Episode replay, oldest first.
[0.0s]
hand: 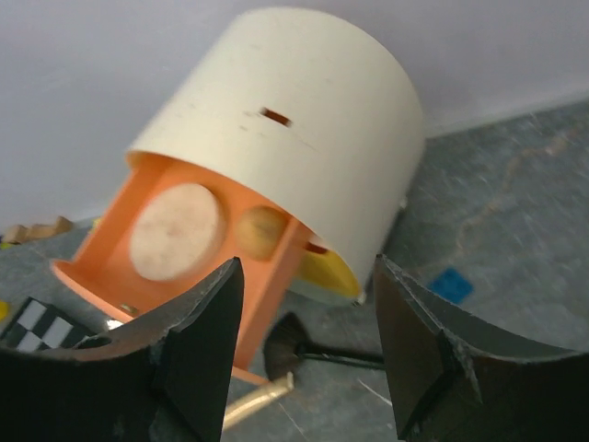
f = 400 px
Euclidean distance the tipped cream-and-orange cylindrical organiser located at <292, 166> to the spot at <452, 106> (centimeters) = 32.8
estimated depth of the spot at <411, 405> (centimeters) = 9.3
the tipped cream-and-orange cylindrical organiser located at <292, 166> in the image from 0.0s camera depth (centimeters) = 26.8
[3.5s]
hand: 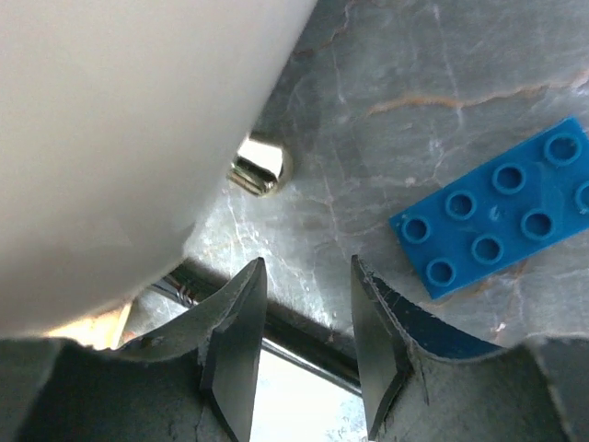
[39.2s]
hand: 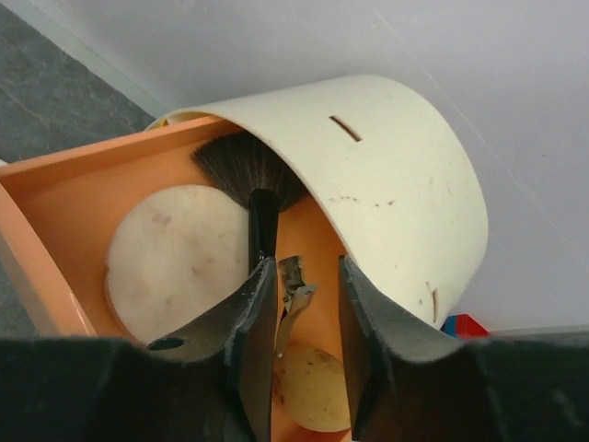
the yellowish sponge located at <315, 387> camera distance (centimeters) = 20.3
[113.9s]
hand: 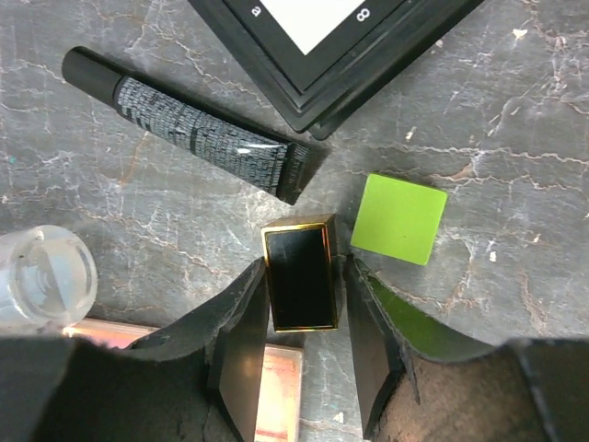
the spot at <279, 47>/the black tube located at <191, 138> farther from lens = black tube located at <191, 138>
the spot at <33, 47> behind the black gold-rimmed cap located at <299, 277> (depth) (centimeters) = 3.5
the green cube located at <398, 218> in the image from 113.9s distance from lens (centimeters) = 12.2
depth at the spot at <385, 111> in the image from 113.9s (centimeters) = 14.2
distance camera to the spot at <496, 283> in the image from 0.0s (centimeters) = 39.3
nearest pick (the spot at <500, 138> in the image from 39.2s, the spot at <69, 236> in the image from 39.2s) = spot at <69, 236> in the image from 39.2s
